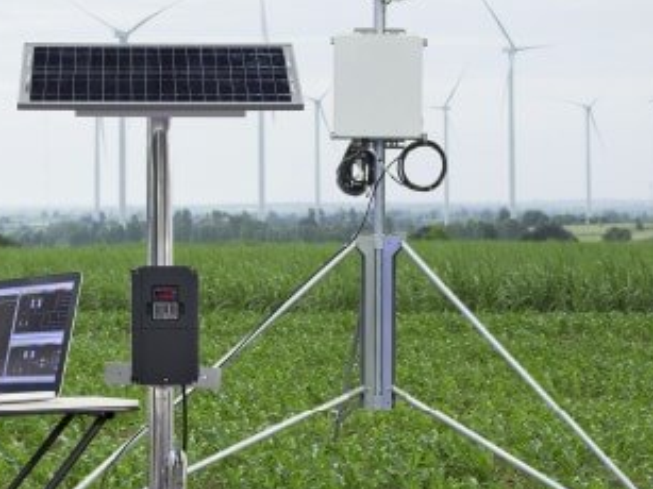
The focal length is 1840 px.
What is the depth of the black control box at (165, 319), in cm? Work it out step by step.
Edges: (164, 265), (166, 386)
Actual size ≈ 33.1 cm
Size in pixels = sqrt((166 - 164)^2 + (386 - 265)^2) = 121 px
Distance = focal length * actual size / size in pixels = 1840 * 33.1 / 121 = 503.3 cm
